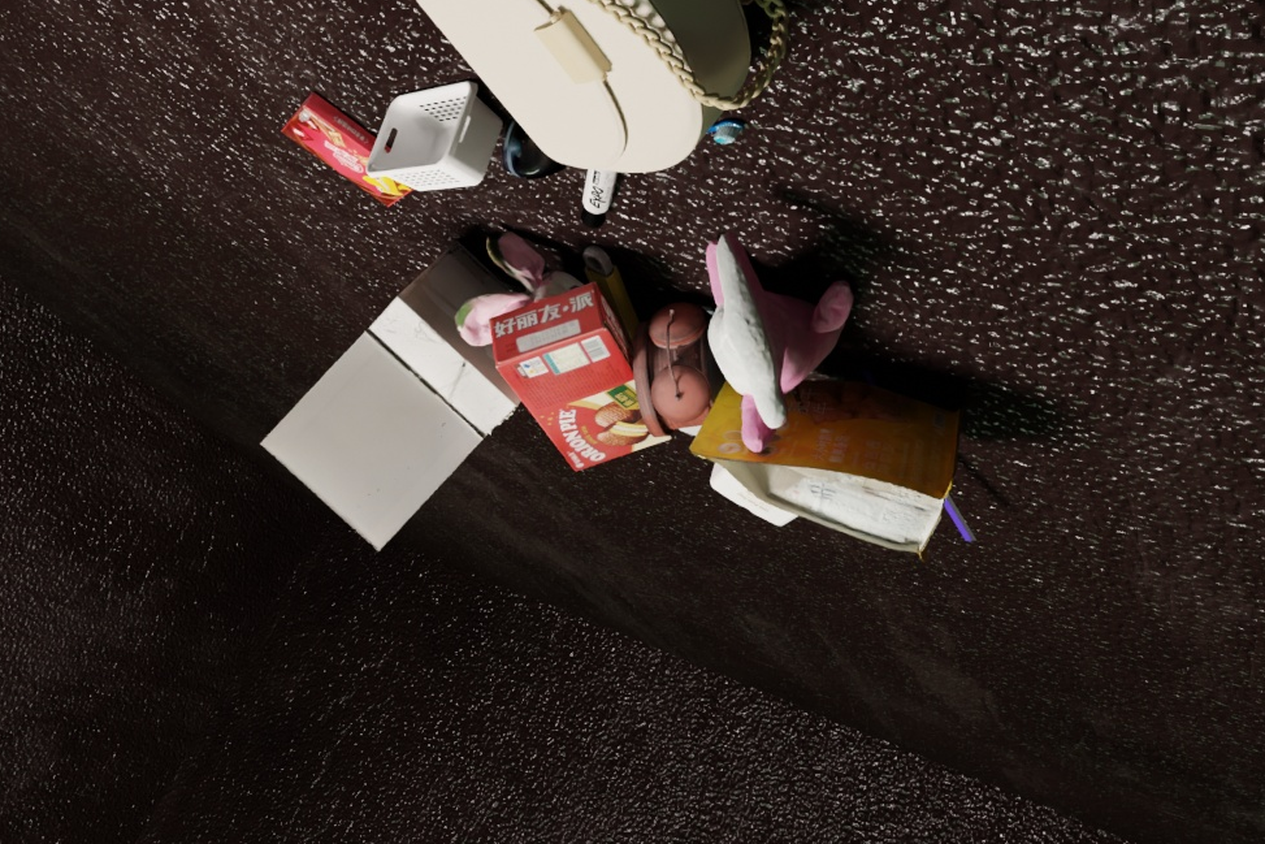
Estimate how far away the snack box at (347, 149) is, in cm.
120.5
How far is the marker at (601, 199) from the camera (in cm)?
103.0
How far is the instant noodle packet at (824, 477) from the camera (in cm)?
108.3
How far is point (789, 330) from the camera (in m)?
0.943
